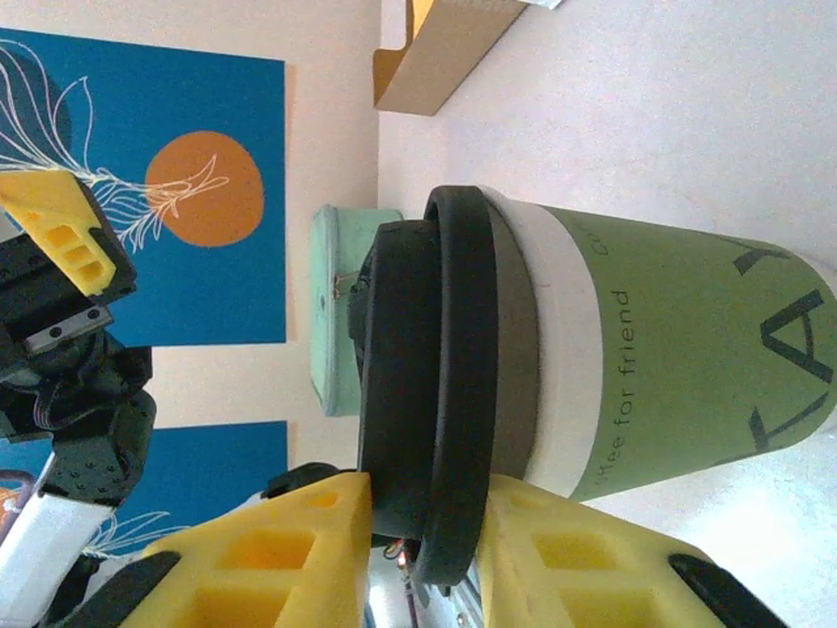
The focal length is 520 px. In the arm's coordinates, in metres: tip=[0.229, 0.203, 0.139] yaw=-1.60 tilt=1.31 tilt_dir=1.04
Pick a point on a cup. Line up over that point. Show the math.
Cup: at (654, 366)
Spot straight below the gripper: (423, 497)
Gap right in the image ≈ 0.000 m
Gap up in the image ≈ 0.023 m
Image right, in the arm's axes = (cos(yaw), sin(yaw)) = (cos(-1.60), sin(-1.60)) = (-0.029, -1.000)
Image up, in the arm's axes = (-sin(yaw), cos(yaw)) = (1.000, -0.029)
Move = gap right × image right + gap up × image up = 0.000 × (-0.029, -1.000) + 0.023 × (1.000, -0.029) = (0.023, -0.001) m
New position = tip + move = (0.229, 0.203) + (0.023, -0.001) = (0.252, 0.202) m
Distance to move = √(0.023² + (-0.001)²) = 0.023 m
Lined up before the move (within 0.02 m)? 0.023 ≥ 0.02, so no
